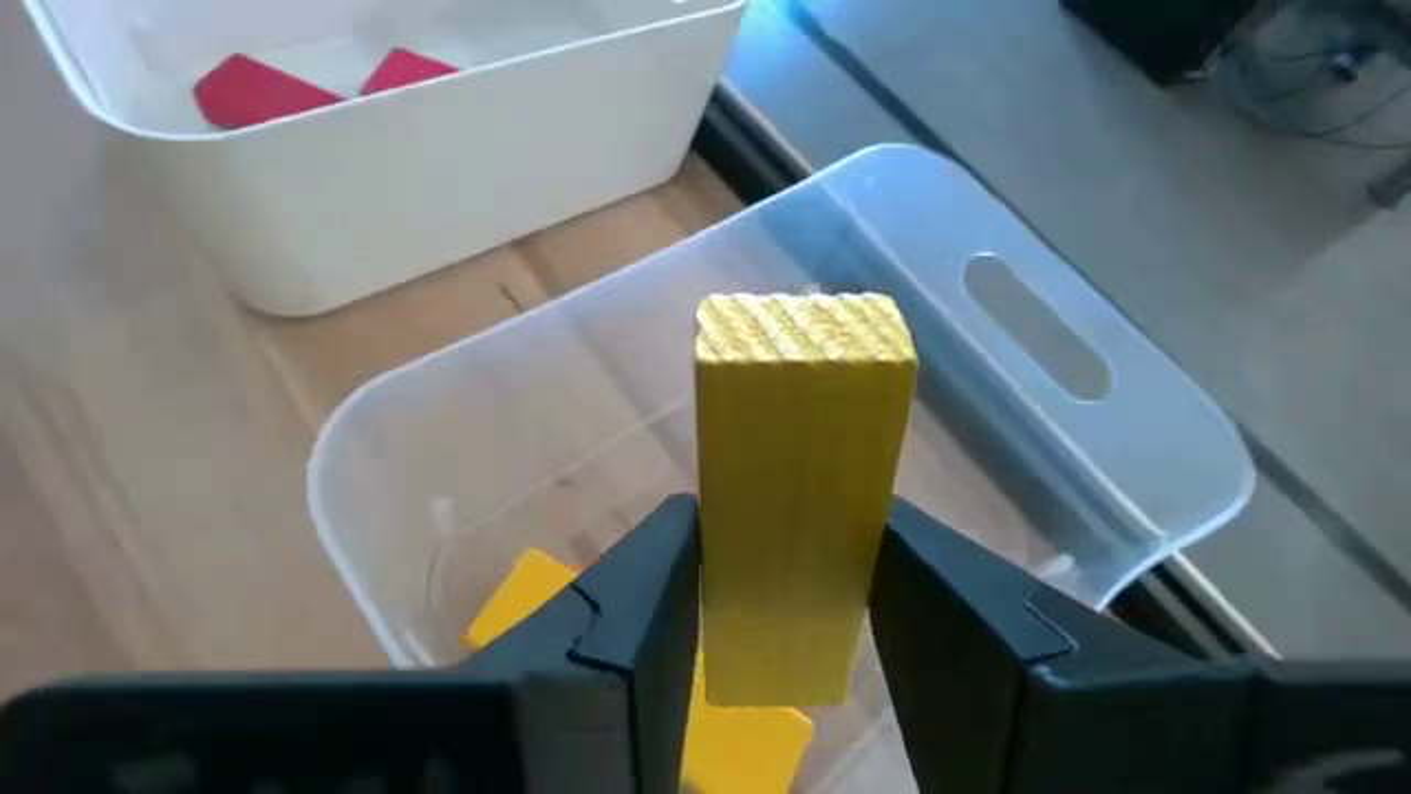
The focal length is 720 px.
Operator: What's the actual width across the yellow block at (805, 360) (inches)?
Robot: approximately 0.9 in
Operator: At what distance from the camera does the yellow block at (805, 360) appear (inches)?
Robot: approximately 2.9 in
